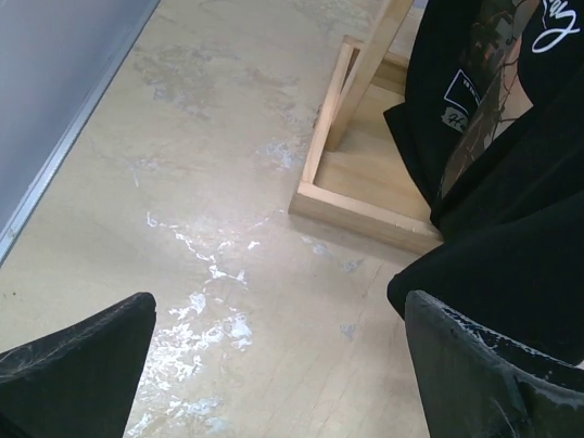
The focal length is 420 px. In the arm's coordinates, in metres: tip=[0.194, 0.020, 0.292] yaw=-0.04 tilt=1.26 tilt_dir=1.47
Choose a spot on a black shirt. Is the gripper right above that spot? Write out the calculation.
Black shirt: at (536, 150)
Spot straight below the gripper: (232, 373)
Error right in the picture ≈ 0.161 m
Error up in the picture ≈ 0.110 m
Picture right, in the arm's axes = (cos(yaw), sin(yaw)) = (cos(-0.04), sin(-0.04)) = (0.999, -0.040)
Picture up, in the arm's axes = (-sin(yaw), cos(yaw)) = (0.040, 0.999)
Move = error right * picture right + error up * picture up = 0.161 * (0.999, -0.040) + 0.110 * (0.040, 0.999) = (0.165, 0.103) m
Target = tip + move = (0.194, 0.020) + (0.165, 0.103) = (0.359, 0.123) m
Length of the move = sqrt(0.165^2 + 0.103^2) = 0.195 m
Lined up (within 0.02 m)? 0.195 >= 0.02, so no
